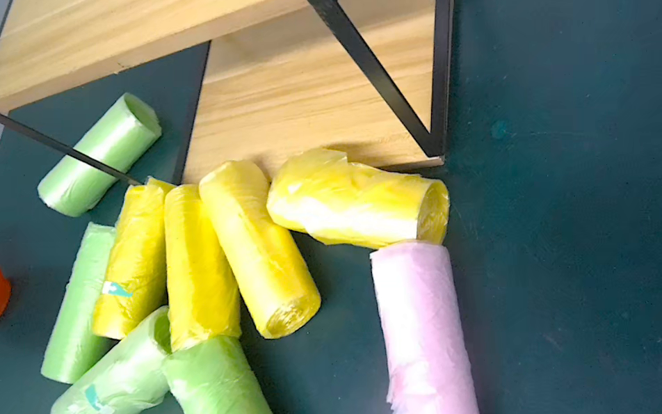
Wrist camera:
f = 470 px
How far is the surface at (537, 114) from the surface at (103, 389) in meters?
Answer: around 0.401 metres
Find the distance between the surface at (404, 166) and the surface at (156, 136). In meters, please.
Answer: around 0.308 metres
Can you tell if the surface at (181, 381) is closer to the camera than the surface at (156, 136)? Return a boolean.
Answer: true
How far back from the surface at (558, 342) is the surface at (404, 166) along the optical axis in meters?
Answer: around 0.101 metres
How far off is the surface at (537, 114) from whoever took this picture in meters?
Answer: around 0.328 metres
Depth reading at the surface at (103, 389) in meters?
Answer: around 0.409 metres
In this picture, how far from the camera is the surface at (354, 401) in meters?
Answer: around 0.330 metres
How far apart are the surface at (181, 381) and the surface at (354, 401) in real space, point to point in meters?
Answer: around 0.126 metres
